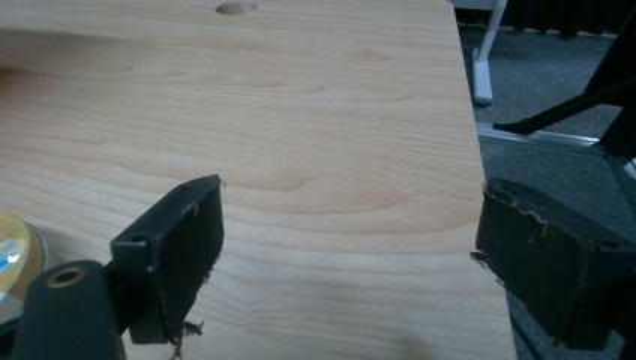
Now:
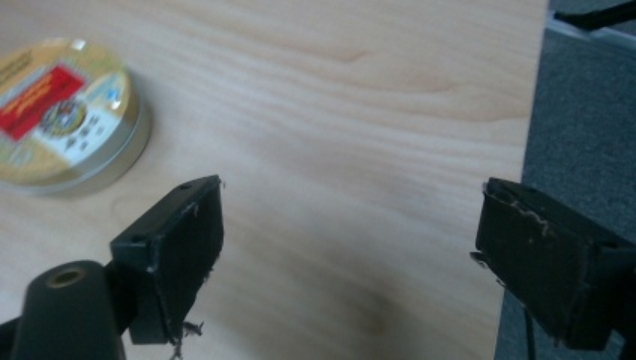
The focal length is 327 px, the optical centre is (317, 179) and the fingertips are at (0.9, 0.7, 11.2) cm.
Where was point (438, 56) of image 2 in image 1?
[383, 171]
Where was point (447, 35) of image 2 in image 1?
[387, 151]
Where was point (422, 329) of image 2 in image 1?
out of view
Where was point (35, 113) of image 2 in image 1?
out of view
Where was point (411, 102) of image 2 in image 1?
[363, 222]
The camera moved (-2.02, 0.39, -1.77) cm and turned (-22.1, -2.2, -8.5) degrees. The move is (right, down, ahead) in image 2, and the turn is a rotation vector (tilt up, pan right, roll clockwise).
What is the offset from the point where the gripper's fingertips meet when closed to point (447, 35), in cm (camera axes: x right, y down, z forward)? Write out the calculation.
Match in image 1: (387, 151)
Lens distortion: small
Corrected for the turn = (387, 151) rotated by (22.1, 2.2, 8.5) degrees = (423, 26)
Shift in x = 423 - 447 = -24 px
Pixels from centre = 423 - 317 = 106 px
Depth = (focal length × move right - pixels from centre × move ahead) / shift = (327 × (-2.02) - 106 × (-1.77)) / (-24) = (-660.54 - (-187.62)) / (-24) = -472.92 / (-24) = 19.7 cm
Right of the camera = (x - centre x) × depth / focal length = (447 - 317) × 19.7 / 327 = 7.8 cm
Down from the camera = (y - centre y) × depth / focal length = (35 - 179) × 19.7 / 327 = -8.7 cm
From the fingertips = (right, down, depth) - fingertips = (7.8, -8.7, 19.7) - (0.9, 0.7, 11.2) = (6.9, -9.4, 8.5) cm
If I closed now, would that point be between the fingertips? no
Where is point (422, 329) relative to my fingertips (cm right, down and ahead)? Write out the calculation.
Match in image 1: out of view, so can't triangulate
Estimated depth ≈ 13.0 cm
Right of the camera = (x - centre x) × depth / focal length = (422 - 317) × 13.0 / 327 = 4.2 cm
Down from the camera = (y - centre y) × depth / focal length = (329 - 179) × 13.0 / 327 = 6.0 cm
From the fingertips = (right, down, depth) - fingertips = (4.2, 6.0, 13.0) - (0.9, 0.7, 11.2) = (3.3, 5.3, 1.8) cm
If I closed now, would that point be between the fingertips? no
